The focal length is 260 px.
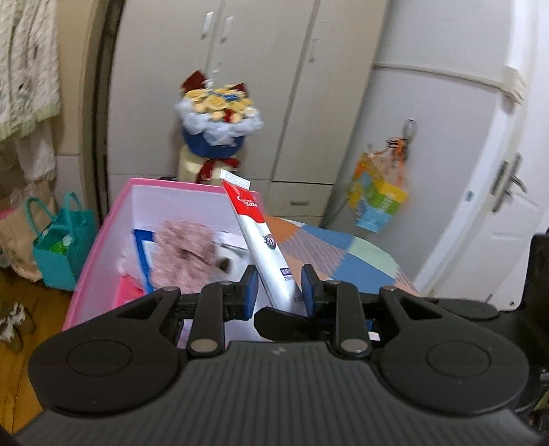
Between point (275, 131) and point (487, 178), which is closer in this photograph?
point (487, 178)

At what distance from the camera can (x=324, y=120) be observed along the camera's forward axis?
105.5 cm

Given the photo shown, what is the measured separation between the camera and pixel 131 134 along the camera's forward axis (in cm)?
80.5

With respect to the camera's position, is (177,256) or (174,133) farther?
(174,133)

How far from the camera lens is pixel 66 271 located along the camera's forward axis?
2.078 ft

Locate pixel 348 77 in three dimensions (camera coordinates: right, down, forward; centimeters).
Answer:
(30.9, -58.1, 97.3)

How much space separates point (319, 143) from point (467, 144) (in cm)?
65.2

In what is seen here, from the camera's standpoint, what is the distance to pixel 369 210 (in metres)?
0.84

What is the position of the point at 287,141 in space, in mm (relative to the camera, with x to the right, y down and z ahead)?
(42, -296, 1051)

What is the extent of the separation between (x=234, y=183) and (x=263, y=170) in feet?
3.05

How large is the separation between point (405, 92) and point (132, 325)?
1.08 m

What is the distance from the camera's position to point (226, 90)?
0.70 metres

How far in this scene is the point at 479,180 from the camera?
592mm

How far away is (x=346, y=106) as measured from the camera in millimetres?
1050

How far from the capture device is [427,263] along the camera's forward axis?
0.73 meters

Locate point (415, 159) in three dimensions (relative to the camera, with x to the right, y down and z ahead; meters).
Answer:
(0.490, -0.185, 0.804)

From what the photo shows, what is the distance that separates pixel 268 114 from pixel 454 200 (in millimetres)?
743

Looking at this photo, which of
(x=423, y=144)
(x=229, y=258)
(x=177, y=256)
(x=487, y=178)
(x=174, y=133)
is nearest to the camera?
(x=177, y=256)

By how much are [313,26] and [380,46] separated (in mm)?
388

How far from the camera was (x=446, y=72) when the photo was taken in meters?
0.63

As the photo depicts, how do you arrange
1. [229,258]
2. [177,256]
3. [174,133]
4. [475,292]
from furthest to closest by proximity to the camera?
[475,292], [174,133], [229,258], [177,256]

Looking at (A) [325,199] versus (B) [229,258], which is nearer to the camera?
(B) [229,258]

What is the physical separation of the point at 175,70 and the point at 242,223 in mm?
838
